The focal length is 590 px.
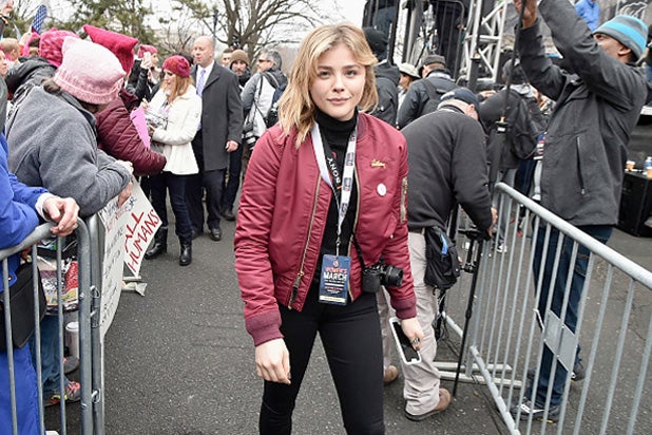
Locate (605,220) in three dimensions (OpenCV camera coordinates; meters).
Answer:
(1.50, 0.01, 3.17)

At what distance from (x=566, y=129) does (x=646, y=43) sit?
25.0 inches

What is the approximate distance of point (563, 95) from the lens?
337cm

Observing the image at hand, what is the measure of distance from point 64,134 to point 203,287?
283 centimetres

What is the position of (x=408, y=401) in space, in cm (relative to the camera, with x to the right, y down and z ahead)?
(46, 103, 329)

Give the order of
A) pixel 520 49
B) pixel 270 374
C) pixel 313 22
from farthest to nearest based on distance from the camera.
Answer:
pixel 313 22, pixel 520 49, pixel 270 374

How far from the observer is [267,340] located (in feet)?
6.39

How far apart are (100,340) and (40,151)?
32.8 inches

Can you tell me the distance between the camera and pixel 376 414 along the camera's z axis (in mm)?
2203

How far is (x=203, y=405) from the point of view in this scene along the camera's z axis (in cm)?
329

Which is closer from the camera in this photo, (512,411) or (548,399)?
(548,399)

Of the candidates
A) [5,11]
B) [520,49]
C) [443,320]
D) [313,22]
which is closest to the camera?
[5,11]

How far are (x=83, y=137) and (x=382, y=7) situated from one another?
591 centimetres

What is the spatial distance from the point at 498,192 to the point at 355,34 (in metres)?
1.86

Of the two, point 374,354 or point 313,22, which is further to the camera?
point 313,22

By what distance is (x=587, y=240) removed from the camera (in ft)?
8.03

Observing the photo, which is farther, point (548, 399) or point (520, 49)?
point (520, 49)

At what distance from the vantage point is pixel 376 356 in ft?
7.29

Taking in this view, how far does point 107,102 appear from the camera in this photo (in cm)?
287

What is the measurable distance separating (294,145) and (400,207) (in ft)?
1.66

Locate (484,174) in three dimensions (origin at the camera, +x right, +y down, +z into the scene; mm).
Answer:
(840, -226, 3127)

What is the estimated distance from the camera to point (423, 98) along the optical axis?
19.7 feet

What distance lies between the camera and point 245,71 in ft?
30.8
